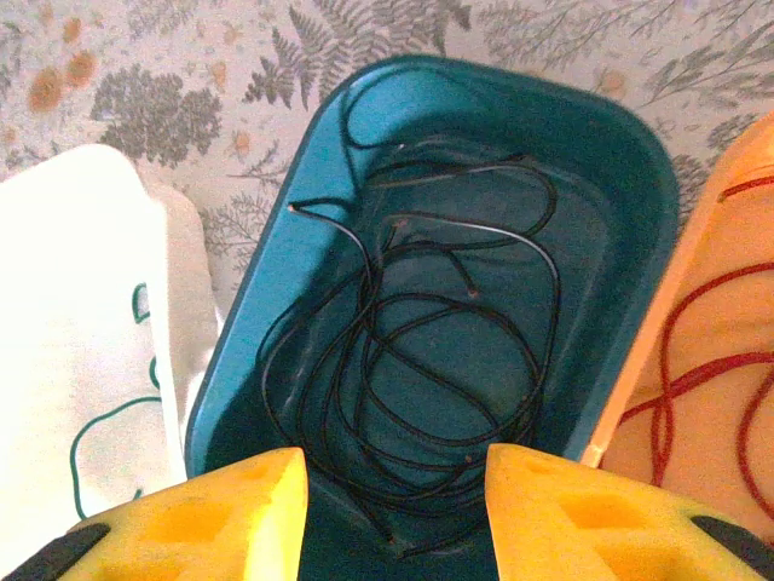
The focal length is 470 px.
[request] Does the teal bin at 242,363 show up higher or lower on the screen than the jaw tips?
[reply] The teal bin at 242,363 is higher in the image.
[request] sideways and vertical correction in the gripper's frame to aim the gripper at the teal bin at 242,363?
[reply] It's 76 mm to the left and 65 mm down.
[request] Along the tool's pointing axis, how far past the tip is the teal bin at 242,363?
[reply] Estimated 134 mm.
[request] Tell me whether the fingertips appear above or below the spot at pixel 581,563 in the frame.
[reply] In the frame, the fingertips are above the spot at pixel 581,563.
